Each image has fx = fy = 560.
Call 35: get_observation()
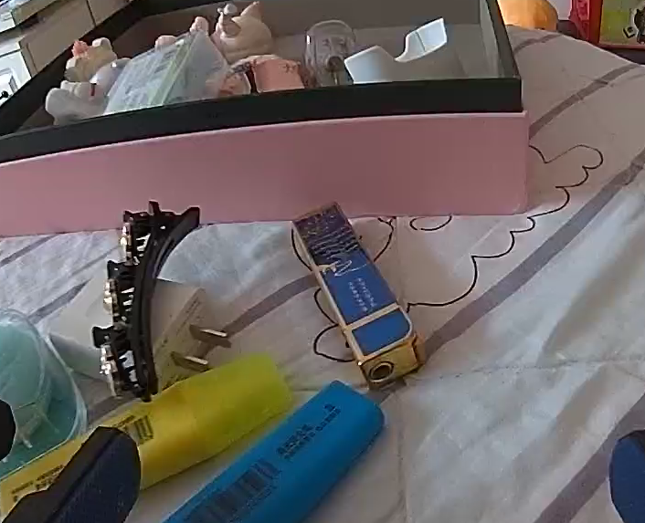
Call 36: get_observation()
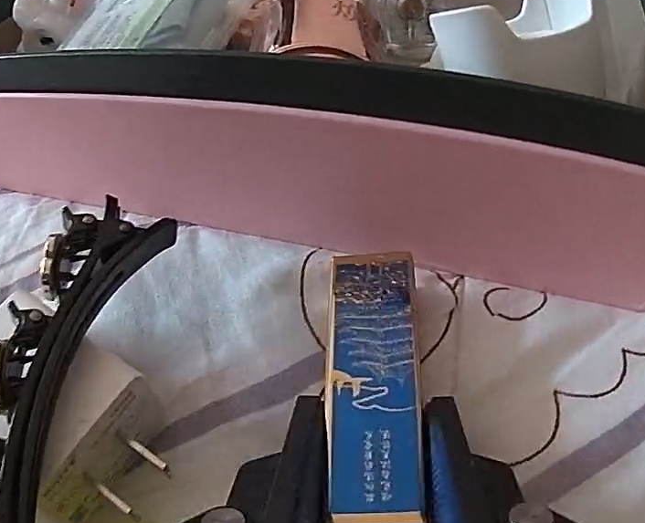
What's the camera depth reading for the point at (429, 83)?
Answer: 10.9 cm
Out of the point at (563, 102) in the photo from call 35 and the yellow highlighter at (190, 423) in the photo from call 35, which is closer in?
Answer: the yellow highlighter at (190, 423) in the photo from call 35
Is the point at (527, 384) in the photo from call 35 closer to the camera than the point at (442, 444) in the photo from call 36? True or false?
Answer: false
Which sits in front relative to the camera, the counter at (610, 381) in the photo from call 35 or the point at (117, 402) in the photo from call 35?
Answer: the counter at (610, 381) in the photo from call 35
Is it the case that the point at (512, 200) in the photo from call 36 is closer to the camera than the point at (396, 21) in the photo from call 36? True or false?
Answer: true
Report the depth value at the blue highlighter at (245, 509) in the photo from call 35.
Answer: 13.2 cm
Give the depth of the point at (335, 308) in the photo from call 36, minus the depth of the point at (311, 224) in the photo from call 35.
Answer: -8.7 cm
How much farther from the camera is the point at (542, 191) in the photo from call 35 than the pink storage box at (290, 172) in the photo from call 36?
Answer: 8.5 cm
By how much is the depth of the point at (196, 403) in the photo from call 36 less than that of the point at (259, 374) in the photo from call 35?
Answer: 3.6 cm
